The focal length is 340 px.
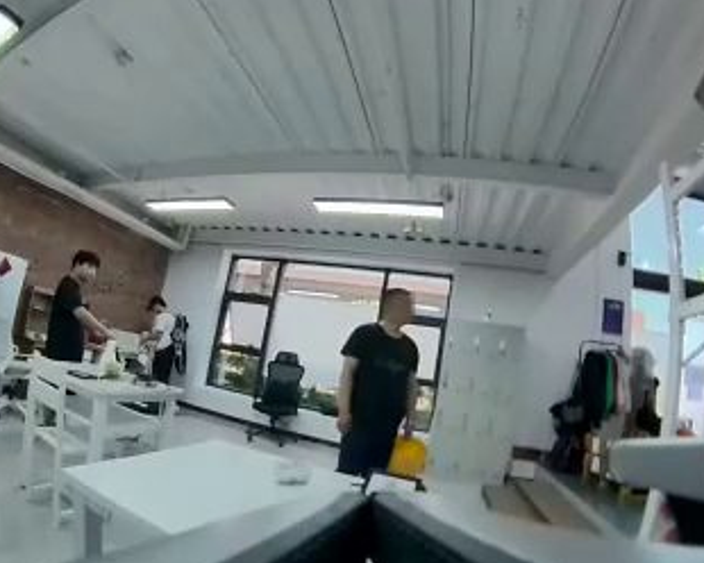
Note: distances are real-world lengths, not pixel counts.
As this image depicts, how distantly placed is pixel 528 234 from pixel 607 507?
2.929 m

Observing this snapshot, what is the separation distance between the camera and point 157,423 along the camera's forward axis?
173.4cm

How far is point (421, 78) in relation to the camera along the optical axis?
2018mm

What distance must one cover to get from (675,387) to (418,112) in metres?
2.223

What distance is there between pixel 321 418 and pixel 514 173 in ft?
11.729

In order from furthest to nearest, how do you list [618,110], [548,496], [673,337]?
[548,496] > [618,110] > [673,337]

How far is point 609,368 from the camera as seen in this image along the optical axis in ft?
10.414

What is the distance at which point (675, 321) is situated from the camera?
2.764 ft

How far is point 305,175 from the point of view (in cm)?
300.1

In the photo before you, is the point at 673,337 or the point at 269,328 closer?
the point at 673,337

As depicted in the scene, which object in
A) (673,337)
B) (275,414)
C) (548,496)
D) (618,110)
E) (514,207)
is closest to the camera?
(673,337)

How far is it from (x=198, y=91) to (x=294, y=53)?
2.891 feet

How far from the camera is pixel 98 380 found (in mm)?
1538

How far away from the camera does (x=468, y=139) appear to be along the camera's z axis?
2478 millimetres

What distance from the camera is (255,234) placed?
5.177m

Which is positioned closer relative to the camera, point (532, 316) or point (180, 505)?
point (180, 505)

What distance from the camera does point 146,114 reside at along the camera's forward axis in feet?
8.691

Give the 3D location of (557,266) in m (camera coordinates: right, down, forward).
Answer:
(2.409, -0.218, 3.684)

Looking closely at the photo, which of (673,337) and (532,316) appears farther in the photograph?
(532,316)

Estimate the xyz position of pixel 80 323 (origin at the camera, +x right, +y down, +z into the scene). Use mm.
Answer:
(-2119, 276, 2280)

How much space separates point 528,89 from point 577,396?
328.5 centimetres

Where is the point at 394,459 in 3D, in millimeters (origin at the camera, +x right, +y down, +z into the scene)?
(245, 1046, 1836)

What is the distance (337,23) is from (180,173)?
2358 millimetres
